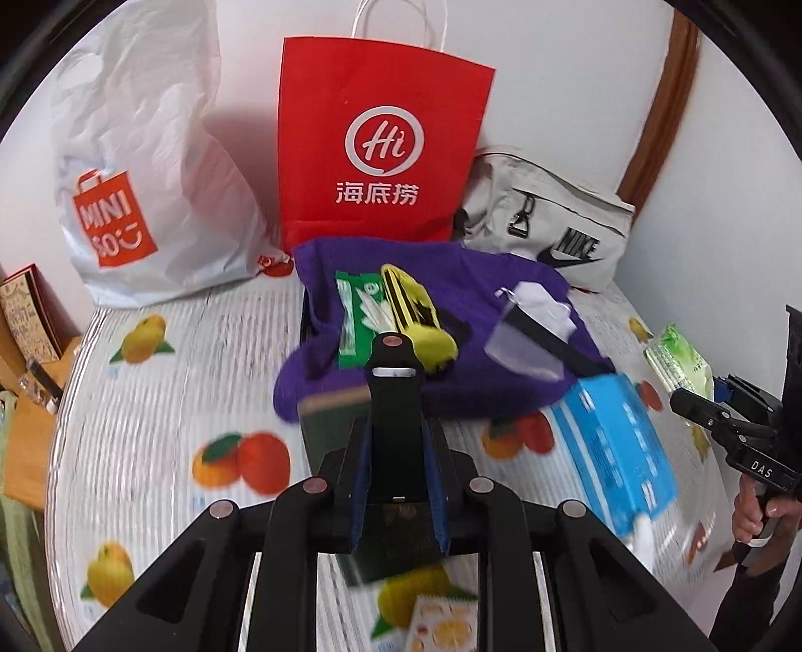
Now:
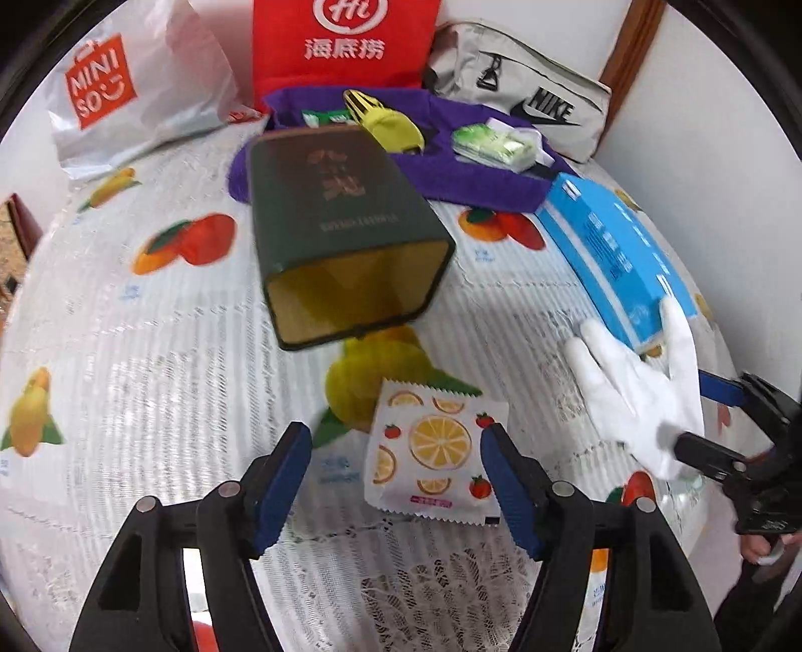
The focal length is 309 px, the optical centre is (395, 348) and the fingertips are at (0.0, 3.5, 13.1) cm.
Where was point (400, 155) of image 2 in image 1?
[436, 378]
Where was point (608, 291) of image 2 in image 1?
[600, 493]
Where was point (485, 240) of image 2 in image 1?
[503, 458]
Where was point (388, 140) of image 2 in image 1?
[425, 357]
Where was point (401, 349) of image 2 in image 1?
[429, 573]
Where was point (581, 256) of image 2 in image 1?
[584, 459]
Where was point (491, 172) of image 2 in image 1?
[519, 385]
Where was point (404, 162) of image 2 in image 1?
[440, 398]
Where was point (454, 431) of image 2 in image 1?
[461, 627]
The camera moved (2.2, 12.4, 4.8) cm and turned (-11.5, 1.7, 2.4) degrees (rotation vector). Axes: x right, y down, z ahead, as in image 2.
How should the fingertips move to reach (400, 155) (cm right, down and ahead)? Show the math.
Match in image 1: (436, 378)
Lens distortion: too large to triangulate
Estimated depth ≈ 19.2 cm
Right of the camera ≈ 0.4 cm
Down from the camera ≈ -13.9 cm
From the fingertips = (right, down, depth) - fingertips = (0.4, -13.9, 19.2) - (0.0, 3.5, 13.1) = (0.4, -17.4, 6.1) cm
Would closing now pinch that exact spot? no
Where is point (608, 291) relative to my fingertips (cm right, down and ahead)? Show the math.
Match in image 1: (600, 493)
Lens distortion: too large to triangulate
Estimated depth ≈ 19.4 cm
Right of the camera ≈ 16.4 cm
Down from the camera ≈ -4.4 cm
From the fingertips = (right, down, depth) - fingertips = (16.4, -4.4, 19.4) - (0.0, 3.5, 13.1) = (16.4, -7.9, 6.3) cm
Would closing now pinch that exact spot? no
